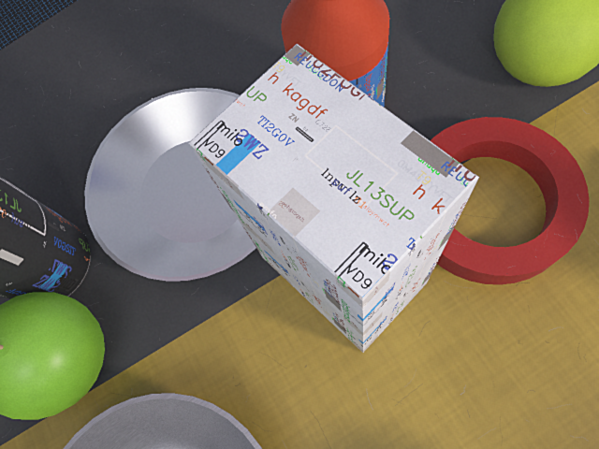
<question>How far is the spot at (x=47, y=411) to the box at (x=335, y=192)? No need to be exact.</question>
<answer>Around 23 cm.</answer>
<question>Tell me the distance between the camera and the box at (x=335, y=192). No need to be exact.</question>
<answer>Around 19 cm.</answer>
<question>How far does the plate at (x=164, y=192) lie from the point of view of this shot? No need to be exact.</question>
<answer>Around 39 cm.</answer>
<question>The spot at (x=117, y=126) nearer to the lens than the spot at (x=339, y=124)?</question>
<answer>No.</answer>
